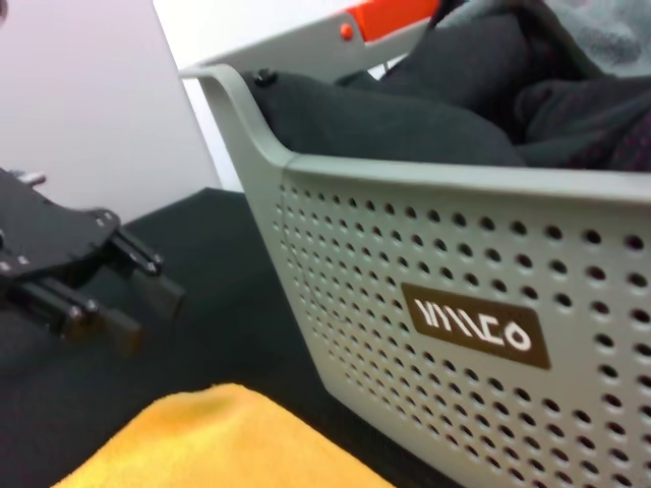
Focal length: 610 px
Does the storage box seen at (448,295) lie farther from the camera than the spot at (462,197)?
Yep
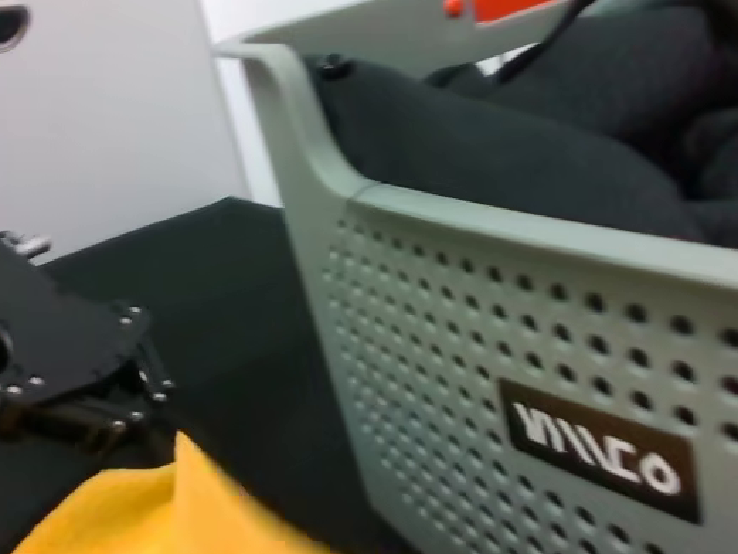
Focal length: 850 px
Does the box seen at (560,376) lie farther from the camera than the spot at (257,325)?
Nope
